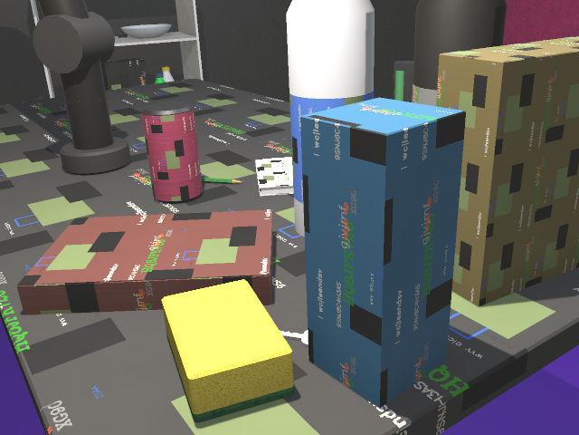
Q1. what's the gap in depth from the sponge @ (226, 350) to the book @ (148, 261)
Reply in plain English.
A1. The book @ (148, 261) is farther from the camera than the sponge @ (226, 350) by 14.4 cm.

Q2. Can you tell how far the box @ (380, 240) is from the camera? Reply in plain English.
A2. The box @ (380, 240) appears at a camera distance of 32.9 cm.

Q3. distance camera the spot at (161, 309)
Reply in plain English.
A3. The spot at (161, 309) appears at a camera distance of 50.2 cm.

Q4. How much distance separates the camera from the spot at (111, 80)? Reply in plain English.
A4. As far as I can tell, the spot at (111, 80) is 211.5 cm from the camera.

